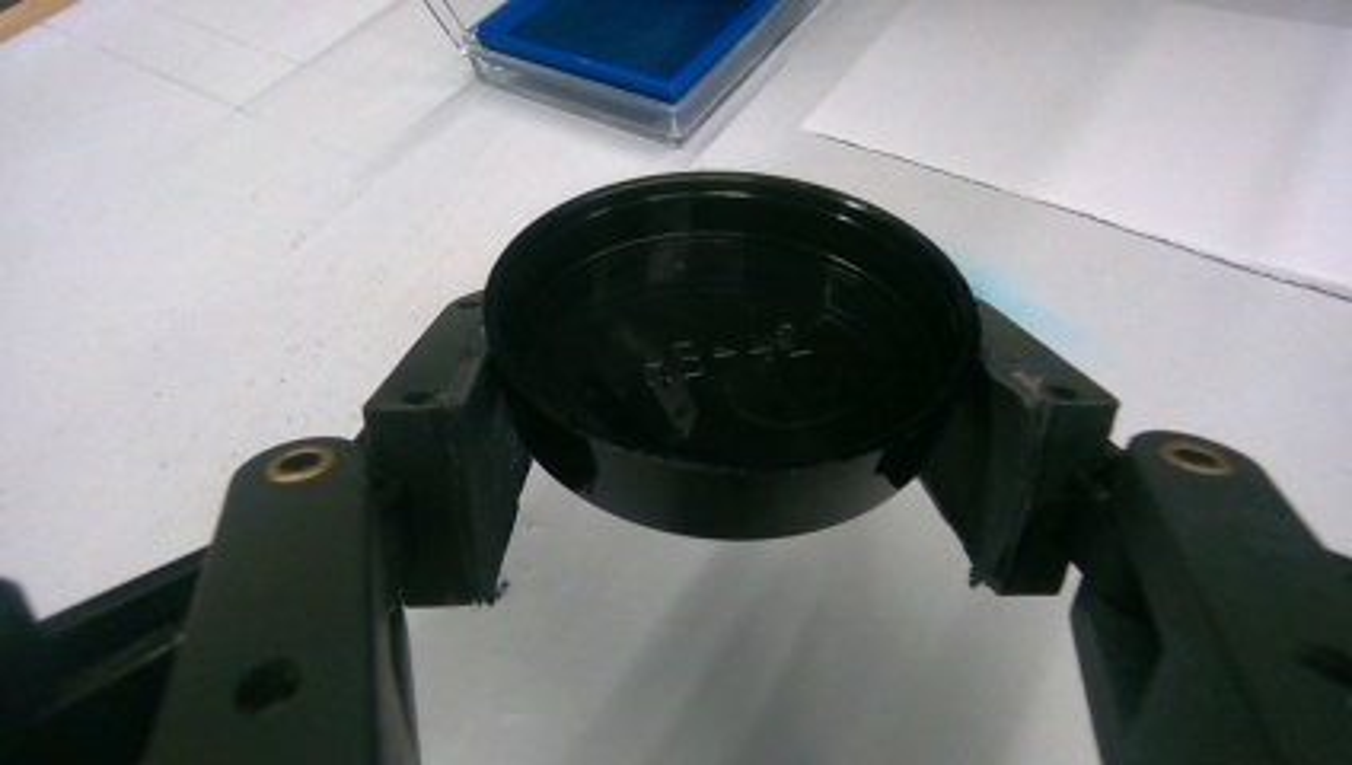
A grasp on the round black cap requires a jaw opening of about 4.8 centimeters.
